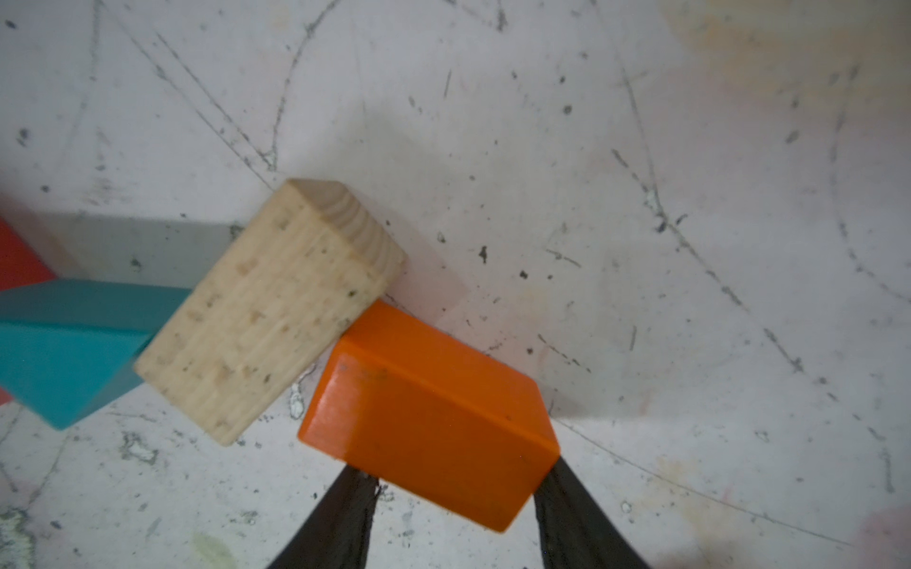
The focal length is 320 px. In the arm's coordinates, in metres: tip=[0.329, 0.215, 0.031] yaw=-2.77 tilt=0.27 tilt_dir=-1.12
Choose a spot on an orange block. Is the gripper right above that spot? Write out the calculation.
Orange block: pixel (429, 408)
Where the gripper would land: (453, 462)
Gap right in the picture ≈ -0.005 m
Gap up in the picture ≈ 0.026 m
Picture right, in the arm's axes = (cos(yaw), sin(yaw)) = (cos(-2.77), sin(-2.77)) = (-0.932, -0.363)
Picture up, in the arm's axes = (-sin(yaw), cos(yaw)) = (0.363, -0.932)
Move = gap right × picture right + gap up × picture up = -0.005 × (-0.932, -0.363) + 0.026 × (0.363, -0.932) = (0.014, -0.022) m
Target = tip + move = (0.329, 0.215) + (0.014, -0.022) = (0.343, 0.193) m
Length of the move = √(0.014² + (-0.022)²) = 0.026 m
Lined up (within 0.02 m)? 0.026 ≥ 0.02, so no
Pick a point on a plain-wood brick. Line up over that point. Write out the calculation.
Plain-wood brick: pixel (266, 315)
Where the gripper would land: (453, 462)
Gap right in the picture ≈ -0.041 m
Gap up in the picture ≈ 0.047 m
Picture right, in the arm's axes = (cos(yaw), sin(yaw)) = (cos(-2.77), sin(-2.77)) = (-0.932, -0.363)
Picture up, in the arm's axes = (-sin(yaw), cos(yaw)) = (0.363, -0.932)
Move = gap right × picture right + gap up × picture up = -0.041 × (-0.932, -0.363) + 0.047 × (0.363, -0.932) = (0.055, -0.029) m
Target = tip + move = (0.329, 0.215) + (0.055, -0.029) = (0.384, 0.186) m
Length of the move = √(0.055² + (-0.029)²) = 0.062 m
Lined up before moving (within 0.02 m)? 0.062 ≥ 0.02, so no
